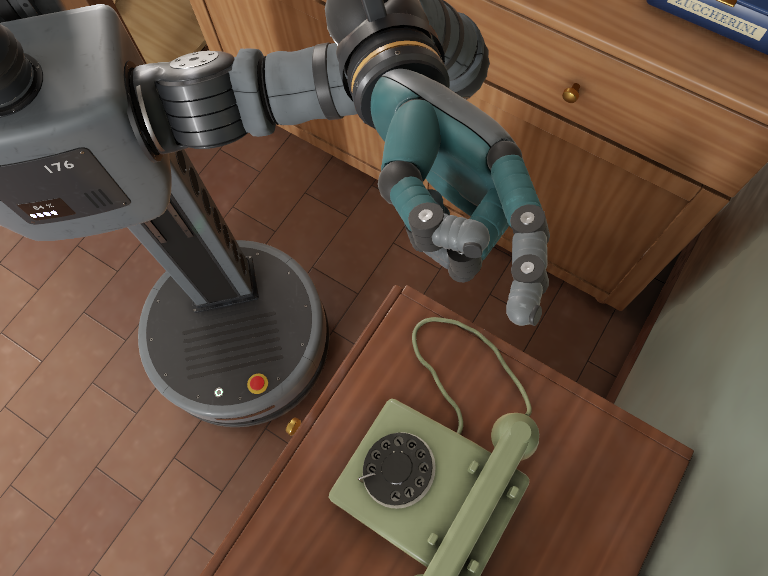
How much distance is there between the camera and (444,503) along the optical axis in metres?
0.744

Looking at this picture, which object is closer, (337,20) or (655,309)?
(337,20)

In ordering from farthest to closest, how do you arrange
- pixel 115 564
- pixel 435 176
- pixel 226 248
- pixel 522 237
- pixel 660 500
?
1. pixel 115 564
2. pixel 226 248
3. pixel 660 500
4. pixel 435 176
5. pixel 522 237

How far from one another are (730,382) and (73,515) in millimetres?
1497

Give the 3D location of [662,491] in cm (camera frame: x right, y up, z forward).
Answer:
(35.4, -25.9, 81.4)

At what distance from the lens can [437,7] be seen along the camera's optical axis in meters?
0.469

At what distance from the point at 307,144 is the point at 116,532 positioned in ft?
3.891

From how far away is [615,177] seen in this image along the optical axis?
1209 millimetres

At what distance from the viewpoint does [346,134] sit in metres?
1.671

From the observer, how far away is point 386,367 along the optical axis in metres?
0.881

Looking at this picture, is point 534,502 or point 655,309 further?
point 655,309

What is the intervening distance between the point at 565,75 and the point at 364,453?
2.273ft

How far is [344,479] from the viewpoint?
0.793 meters

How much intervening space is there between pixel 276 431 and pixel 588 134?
103.9 centimetres

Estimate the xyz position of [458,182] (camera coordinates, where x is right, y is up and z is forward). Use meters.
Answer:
(0.042, 0.060, 0.361)

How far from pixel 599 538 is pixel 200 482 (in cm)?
110.3

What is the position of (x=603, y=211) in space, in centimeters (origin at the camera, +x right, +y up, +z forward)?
(45.3, 15.8, 132.0)

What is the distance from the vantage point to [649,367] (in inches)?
54.13

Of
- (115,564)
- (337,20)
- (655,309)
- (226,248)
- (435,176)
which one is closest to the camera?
(435,176)

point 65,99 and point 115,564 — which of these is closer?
point 65,99

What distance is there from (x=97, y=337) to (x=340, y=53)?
61.83 inches

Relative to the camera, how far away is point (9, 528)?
157.7cm

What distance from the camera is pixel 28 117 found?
62.4cm
